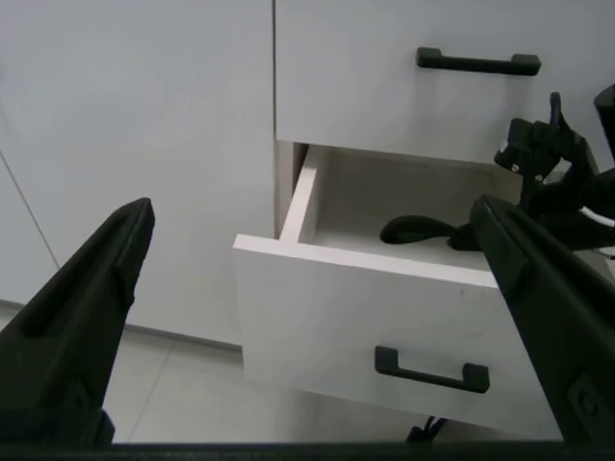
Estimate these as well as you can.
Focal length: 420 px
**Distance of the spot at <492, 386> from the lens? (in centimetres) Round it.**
Close to 41 centimeters.

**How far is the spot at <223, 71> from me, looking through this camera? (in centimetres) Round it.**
The depth is 43 centimeters.

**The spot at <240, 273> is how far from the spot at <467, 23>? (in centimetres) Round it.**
I get 29 centimeters.

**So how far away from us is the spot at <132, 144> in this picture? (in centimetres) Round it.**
Estimated at 50 centimeters.

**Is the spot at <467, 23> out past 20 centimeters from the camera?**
yes

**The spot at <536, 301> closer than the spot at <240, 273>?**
yes

